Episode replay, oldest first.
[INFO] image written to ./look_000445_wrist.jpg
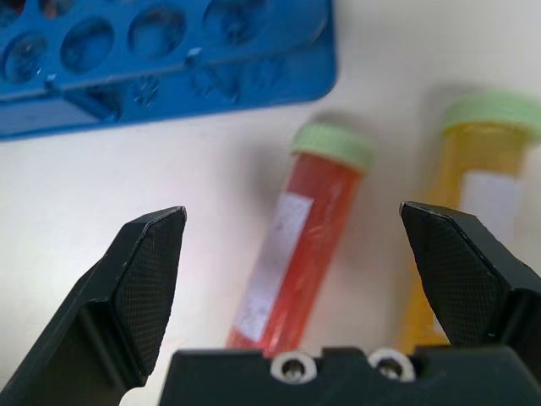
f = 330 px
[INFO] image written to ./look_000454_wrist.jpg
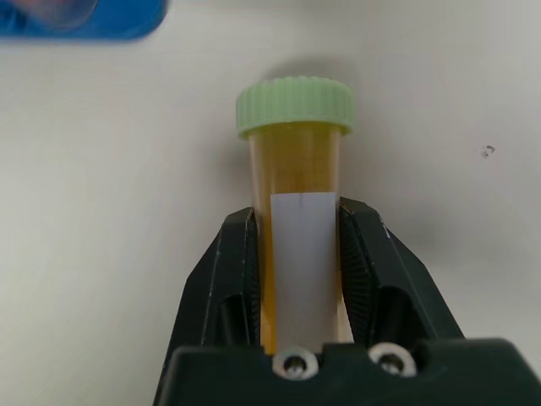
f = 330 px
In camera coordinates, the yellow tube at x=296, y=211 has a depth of 8.4 cm.
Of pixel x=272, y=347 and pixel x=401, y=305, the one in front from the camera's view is pixel x=401, y=305.
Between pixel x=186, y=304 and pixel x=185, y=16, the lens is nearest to pixel x=186, y=304.
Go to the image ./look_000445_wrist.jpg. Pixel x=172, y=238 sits 9.4 cm from the camera.
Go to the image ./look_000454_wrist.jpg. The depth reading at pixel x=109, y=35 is 11.8 cm.
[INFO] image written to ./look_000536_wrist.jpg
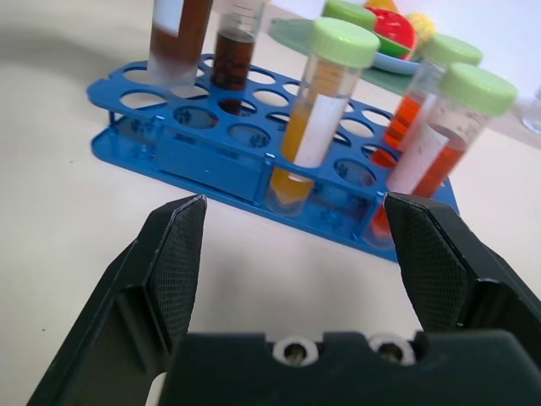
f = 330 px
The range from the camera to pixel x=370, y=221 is 21.1 cm.
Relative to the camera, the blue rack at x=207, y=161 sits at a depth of 20.4 cm.
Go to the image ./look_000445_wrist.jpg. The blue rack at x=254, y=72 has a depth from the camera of 15.5 cm.
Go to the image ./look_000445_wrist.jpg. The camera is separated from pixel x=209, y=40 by 12.1 cm.
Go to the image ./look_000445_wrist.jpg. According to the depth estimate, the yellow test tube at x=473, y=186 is 11.4 cm from the camera.
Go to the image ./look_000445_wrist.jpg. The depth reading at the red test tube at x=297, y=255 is 12.3 cm.
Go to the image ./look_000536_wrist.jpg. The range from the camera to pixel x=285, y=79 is 29.0 cm.
